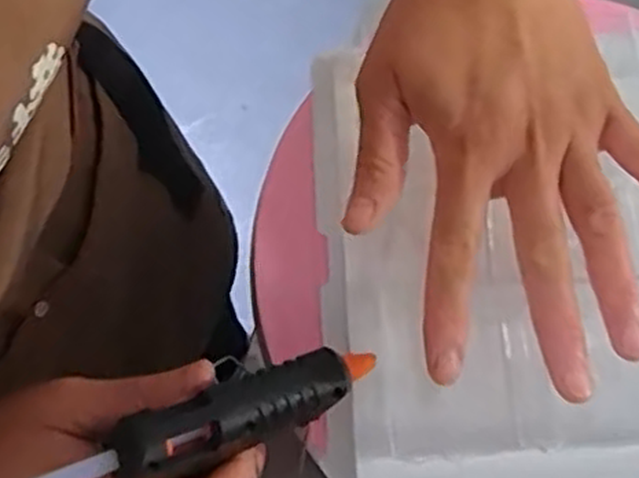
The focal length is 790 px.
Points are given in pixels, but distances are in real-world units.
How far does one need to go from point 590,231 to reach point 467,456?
11.3 cm

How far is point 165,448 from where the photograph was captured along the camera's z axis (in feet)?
0.96

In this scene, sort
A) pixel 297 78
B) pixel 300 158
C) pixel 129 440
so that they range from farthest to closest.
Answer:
pixel 297 78, pixel 300 158, pixel 129 440

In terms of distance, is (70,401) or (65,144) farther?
(65,144)

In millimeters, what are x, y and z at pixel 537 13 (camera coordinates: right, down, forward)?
(86, -89, 302)

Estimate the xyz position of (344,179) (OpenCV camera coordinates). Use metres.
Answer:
(0.013, -0.031, 0.396)

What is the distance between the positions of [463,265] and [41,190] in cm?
18.8

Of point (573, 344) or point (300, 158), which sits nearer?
point (573, 344)

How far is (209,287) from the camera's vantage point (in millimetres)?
709

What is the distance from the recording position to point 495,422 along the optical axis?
353 mm

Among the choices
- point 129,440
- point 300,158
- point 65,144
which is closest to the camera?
point 129,440

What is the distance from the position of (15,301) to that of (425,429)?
214 millimetres

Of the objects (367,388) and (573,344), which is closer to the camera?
(573,344)

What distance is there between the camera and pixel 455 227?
303mm

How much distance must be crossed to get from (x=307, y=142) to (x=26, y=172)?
139 millimetres

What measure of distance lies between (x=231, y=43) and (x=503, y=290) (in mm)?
1152

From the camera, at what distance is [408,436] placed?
0.35m

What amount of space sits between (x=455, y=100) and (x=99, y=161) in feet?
0.77

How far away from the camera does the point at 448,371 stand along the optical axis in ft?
1.00

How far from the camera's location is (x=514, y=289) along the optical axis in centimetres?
36.4

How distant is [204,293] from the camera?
2.288 feet

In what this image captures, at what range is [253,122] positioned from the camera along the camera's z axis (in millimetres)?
1350

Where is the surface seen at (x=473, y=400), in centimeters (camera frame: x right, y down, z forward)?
(6.8, 7.0, 35.8)
